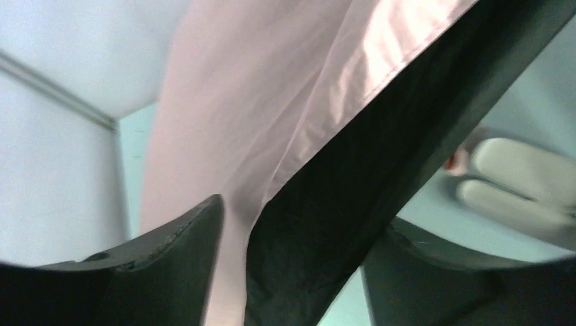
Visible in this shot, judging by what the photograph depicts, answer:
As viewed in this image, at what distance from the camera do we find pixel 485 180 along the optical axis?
51.8cm

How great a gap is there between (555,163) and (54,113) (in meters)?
1.003

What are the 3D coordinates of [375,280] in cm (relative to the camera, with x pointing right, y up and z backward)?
(3.1, -4.3, -10.6)

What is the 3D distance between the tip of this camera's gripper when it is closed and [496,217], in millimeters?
497

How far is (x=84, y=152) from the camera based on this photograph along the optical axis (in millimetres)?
702

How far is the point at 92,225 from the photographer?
63.8 cm

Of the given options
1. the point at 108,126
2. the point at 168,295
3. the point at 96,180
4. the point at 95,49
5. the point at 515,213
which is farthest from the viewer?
the point at 108,126

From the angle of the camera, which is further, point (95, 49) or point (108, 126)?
point (108, 126)

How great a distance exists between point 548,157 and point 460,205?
15.7cm

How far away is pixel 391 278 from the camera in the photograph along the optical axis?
90 mm

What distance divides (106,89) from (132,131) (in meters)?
0.119

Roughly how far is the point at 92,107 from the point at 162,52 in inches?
10.00

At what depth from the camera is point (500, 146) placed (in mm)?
506

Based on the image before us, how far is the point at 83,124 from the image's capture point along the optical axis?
73.3 centimetres

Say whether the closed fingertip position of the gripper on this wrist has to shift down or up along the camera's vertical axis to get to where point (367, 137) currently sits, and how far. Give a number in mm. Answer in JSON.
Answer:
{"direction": "up", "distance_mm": 28}

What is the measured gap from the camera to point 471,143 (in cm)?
55.1

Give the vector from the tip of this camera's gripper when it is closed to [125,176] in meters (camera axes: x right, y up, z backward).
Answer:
(-0.415, -0.013, -0.584)

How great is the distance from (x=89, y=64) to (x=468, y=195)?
835mm

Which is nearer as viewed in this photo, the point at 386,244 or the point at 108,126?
the point at 386,244

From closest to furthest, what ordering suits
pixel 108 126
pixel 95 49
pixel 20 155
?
pixel 20 155, pixel 95 49, pixel 108 126

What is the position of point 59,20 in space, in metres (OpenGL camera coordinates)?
(-0.449, 0.278, -0.563)

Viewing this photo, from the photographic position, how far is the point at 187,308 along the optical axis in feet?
0.318

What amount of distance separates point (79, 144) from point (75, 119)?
70 millimetres

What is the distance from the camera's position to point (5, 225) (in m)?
0.478

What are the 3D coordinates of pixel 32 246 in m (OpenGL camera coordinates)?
(-0.447, -0.144, -0.502)

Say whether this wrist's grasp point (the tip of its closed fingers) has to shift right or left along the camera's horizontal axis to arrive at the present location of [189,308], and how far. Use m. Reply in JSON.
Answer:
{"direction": "left", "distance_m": 0.032}

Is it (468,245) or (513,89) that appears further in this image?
(513,89)
